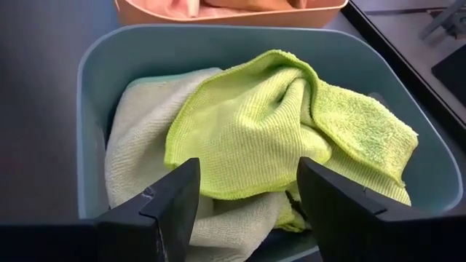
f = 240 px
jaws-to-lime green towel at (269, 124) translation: 12 millimeters right, 10 millimeters up and 39 millimeters forward
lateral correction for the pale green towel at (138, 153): left
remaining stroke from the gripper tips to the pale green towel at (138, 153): 40 millimeters
